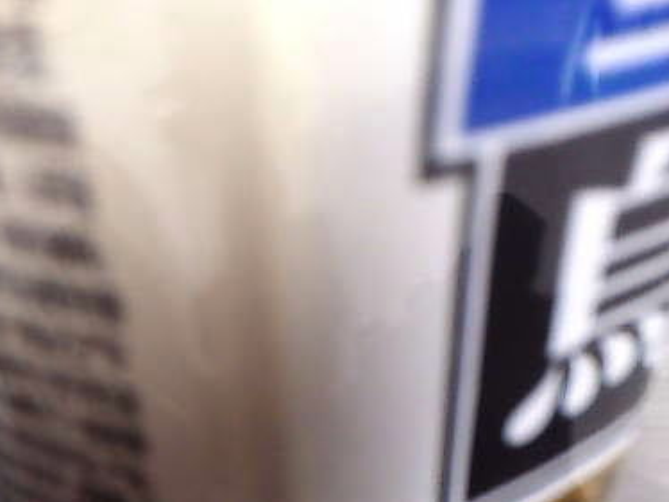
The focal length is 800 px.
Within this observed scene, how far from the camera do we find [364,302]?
5.0 cm

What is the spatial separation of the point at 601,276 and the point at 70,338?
3.7 cm

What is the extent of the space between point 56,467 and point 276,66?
0.036 metres

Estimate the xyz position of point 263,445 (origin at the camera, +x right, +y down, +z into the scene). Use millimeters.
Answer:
(-5, 13, 53)

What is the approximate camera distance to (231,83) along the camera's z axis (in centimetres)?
4.5

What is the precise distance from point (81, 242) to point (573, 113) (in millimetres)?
32

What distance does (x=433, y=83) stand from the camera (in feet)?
0.152

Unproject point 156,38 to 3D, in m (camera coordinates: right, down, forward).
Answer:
(-0.010, -0.012, 0.045)

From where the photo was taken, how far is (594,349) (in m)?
0.061

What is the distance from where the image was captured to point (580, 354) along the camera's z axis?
2.38 inches

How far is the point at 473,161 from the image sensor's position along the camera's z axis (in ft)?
0.161

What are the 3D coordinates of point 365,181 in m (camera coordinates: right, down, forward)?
(0.002, -0.004, 0.047)

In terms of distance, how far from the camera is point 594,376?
0.062 meters

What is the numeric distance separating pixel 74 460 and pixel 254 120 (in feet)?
0.100

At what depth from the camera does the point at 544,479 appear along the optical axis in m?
0.064

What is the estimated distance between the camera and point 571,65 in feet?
0.162

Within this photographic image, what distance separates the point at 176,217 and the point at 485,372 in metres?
0.024
